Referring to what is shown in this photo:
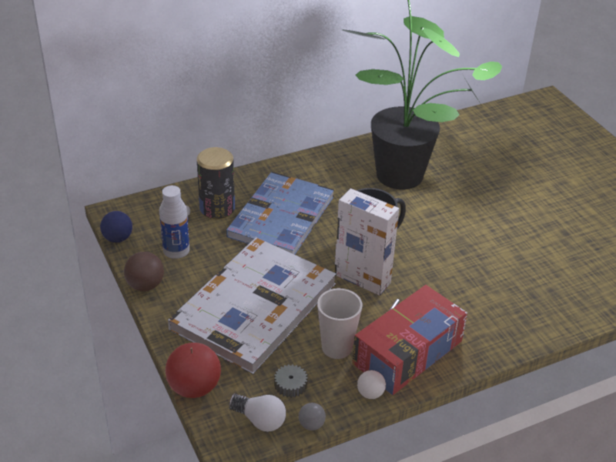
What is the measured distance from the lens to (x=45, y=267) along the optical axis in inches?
117.46

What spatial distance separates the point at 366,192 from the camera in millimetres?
1688

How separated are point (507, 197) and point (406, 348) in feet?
1.70

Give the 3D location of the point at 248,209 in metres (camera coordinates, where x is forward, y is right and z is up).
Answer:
(1.779, -0.110, 0.039)

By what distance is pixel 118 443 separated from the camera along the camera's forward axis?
2.44 metres

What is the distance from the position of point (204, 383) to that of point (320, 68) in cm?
81.9

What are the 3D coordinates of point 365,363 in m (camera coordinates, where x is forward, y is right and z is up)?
(1.493, 0.089, -0.206)

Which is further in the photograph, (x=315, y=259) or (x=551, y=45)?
(x=551, y=45)

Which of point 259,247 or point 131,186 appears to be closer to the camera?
point 259,247

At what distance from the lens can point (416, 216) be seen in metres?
1.80

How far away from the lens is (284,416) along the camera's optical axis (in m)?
1.40

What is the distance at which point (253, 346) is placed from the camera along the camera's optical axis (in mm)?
1514

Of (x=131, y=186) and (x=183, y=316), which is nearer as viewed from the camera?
(x=183, y=316)

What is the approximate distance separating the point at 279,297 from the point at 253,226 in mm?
194

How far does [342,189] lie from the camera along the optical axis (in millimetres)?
1861

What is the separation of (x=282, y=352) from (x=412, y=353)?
21.6cm

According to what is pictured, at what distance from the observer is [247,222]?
1.75 metres
